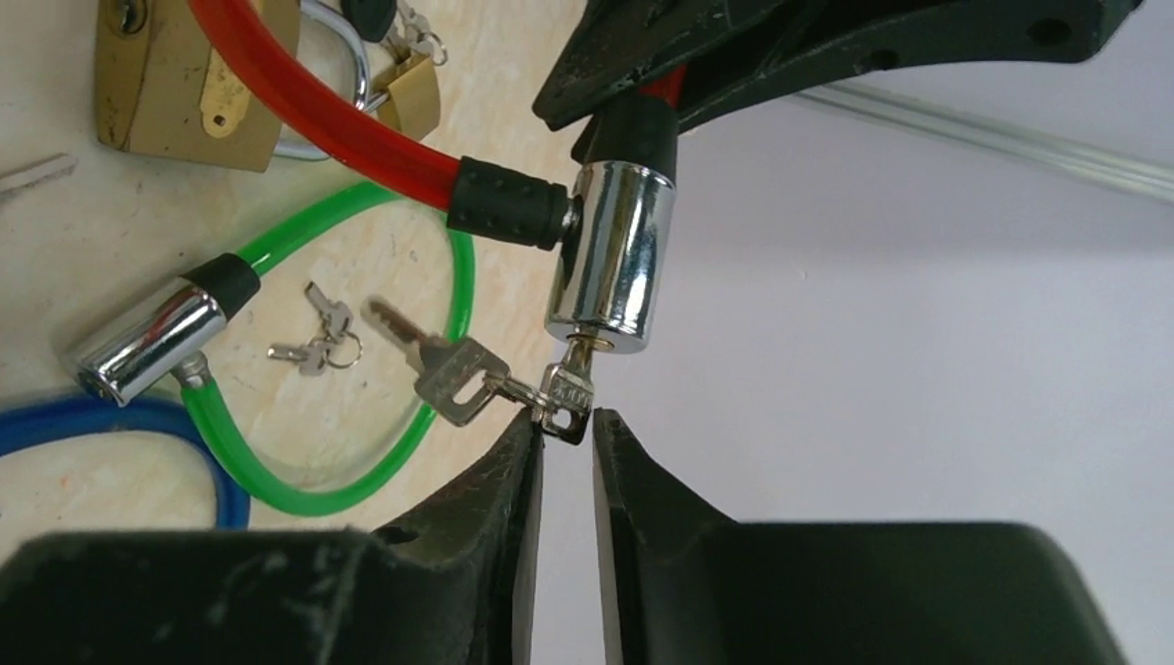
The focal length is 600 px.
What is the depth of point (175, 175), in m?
0.19
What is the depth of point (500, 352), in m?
0.55
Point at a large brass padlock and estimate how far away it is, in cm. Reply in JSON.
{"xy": [177, 110], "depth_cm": 16.7}
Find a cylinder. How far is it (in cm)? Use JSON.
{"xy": [601, 305], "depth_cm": 12.8}
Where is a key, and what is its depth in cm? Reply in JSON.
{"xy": [308, 356], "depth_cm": 28.2}
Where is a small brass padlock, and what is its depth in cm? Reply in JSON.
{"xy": [409, 83], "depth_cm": 26.7}
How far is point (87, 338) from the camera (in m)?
0.18
